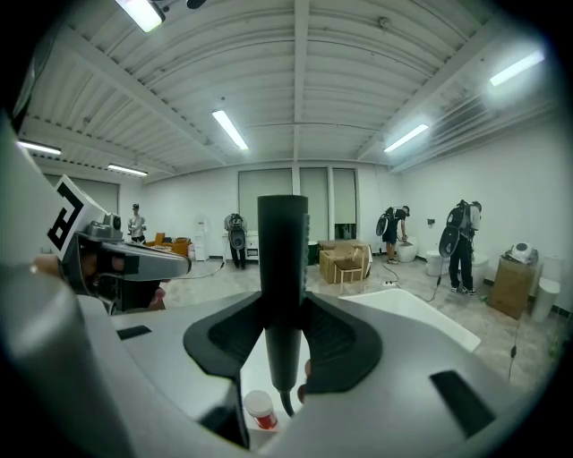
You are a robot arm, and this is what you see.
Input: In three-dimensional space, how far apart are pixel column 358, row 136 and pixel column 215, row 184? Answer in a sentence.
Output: From pixel column 358, row 136 to pixel column 215, row 184 it is 3.97 metres.
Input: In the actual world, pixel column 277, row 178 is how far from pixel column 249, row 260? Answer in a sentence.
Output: The 3D distance between pixel column 277, row 178 and pixel column 249, row 260 comes to 2.44 metres.
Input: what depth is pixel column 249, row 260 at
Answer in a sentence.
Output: Pixel column 249, row 260 appears at a camera distance of 3.64 metres.
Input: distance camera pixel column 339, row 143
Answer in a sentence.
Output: Seen from the camera, pixel column 339, row 143 lies at a depth of 2.83 metres.
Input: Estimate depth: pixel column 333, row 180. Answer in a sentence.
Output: The estimated depth of pixel column 333, row 180 from the camera is 3.65 metres.
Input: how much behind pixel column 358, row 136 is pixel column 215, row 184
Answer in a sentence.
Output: The range offset of pixel column 215, row 184 beyond pixel column 358, row 136 is 1.25 metres.
